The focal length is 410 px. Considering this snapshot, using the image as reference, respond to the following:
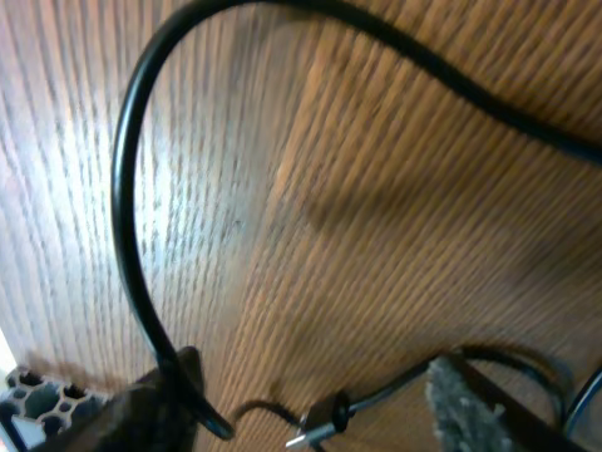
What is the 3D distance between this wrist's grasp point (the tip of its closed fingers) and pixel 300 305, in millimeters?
30

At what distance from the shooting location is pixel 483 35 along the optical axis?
0.07 metres

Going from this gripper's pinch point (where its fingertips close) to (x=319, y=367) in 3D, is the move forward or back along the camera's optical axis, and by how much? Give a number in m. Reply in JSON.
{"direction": "forward", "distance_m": 0.047}

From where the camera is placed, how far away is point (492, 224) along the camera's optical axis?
0.296 feet

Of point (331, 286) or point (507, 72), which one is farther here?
point (331, 286)

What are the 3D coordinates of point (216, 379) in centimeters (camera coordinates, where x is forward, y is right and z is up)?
(16.2, -3.3, -6.0)

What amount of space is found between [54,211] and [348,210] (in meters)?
0.08

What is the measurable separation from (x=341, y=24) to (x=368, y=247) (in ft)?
0.17

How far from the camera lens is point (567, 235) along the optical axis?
88 millimetres

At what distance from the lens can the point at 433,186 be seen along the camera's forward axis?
0.09 meters

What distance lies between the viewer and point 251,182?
98mm

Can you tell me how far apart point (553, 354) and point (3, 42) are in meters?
0.16

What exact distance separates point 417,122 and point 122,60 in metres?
0.06

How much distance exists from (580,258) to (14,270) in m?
0.17

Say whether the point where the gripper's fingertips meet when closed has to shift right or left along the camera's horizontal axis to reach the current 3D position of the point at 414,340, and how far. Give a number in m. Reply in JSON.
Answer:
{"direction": "right", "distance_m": 0.029}

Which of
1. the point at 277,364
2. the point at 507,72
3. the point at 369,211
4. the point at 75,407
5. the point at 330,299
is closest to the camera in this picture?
the point at 507,72

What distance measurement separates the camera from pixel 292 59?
7.8cm

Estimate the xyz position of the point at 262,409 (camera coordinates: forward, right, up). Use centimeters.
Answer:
(17.1, -1.6, -7.7)

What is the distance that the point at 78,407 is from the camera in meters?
0.19

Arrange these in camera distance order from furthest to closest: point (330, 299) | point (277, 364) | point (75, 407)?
point (75, 407)
point (277, 364)
point (330, 299)

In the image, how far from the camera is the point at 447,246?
0.10m

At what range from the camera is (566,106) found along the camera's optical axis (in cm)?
7.1

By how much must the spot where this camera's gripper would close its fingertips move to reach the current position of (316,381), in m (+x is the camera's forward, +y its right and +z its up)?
(0.053, 0.000, -0.022)

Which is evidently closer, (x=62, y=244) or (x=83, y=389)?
(x=62, y=244)

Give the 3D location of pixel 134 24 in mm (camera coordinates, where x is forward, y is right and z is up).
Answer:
(80, -32, 39)

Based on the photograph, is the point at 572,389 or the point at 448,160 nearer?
the point at 448,160

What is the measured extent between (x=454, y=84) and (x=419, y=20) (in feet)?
0.04
